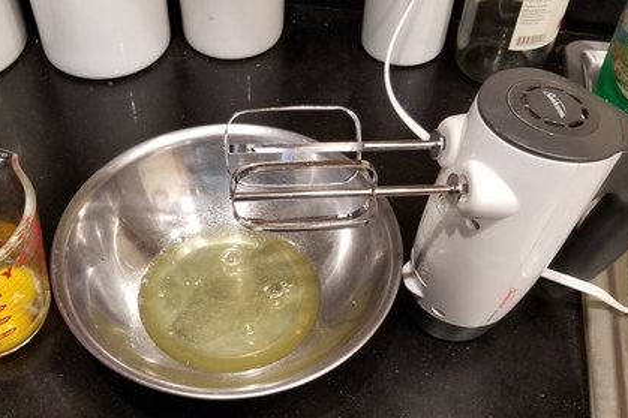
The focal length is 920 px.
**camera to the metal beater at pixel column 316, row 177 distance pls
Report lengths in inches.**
The metal beater at pixel column 316, row 177 appears at a camera distance of 26 inches.

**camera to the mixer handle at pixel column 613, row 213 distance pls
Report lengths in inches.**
The mixer handle at pixel column 613, row 213 appears at a camera distance of 21 inches.

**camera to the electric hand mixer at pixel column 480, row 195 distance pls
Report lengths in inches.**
The electric hand mixer at pixel column 480, row 195 appears at a camera distance of 19 inches.

